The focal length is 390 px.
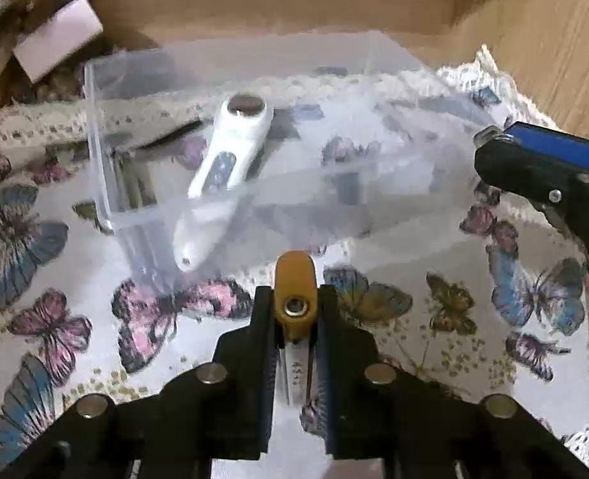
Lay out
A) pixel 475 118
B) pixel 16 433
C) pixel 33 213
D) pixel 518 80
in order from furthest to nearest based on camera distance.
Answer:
1. pixel 518 80
2. pixel 475 118
3. pixel 33 213
4. pixel 16 433

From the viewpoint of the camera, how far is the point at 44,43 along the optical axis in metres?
0.222

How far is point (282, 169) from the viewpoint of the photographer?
0.288 meters

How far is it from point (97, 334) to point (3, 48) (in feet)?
0.712

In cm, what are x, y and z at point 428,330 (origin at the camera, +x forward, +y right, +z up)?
(22.0, 7.9, -5.5)

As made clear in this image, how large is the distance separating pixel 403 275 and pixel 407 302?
0.019 m

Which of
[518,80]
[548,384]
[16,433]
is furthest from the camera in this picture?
[518,80]

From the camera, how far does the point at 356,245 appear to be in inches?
9.97

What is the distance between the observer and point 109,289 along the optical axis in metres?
0.202

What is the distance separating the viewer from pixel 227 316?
207 mm

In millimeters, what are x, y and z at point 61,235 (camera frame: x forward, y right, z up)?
(216, -147, 0)

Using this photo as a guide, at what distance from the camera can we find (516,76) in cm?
37.4

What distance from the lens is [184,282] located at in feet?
0.682

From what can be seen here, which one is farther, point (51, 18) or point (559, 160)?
point (51, 18)

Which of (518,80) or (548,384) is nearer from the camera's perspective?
(548,384)

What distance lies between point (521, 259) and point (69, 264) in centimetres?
31.4

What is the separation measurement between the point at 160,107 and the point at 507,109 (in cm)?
37.8

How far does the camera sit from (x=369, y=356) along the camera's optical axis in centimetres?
8.5

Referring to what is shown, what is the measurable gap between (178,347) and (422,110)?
0.258m

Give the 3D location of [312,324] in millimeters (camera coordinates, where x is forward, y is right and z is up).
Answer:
(101, 5, -22)

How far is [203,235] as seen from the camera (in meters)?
0.183

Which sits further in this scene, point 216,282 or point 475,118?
point 475,118

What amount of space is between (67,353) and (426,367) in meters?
0.193
